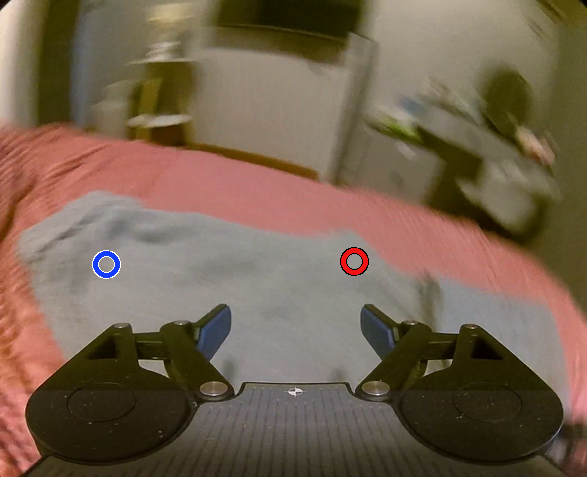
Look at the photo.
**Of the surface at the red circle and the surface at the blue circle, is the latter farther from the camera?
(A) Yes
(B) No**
(B)

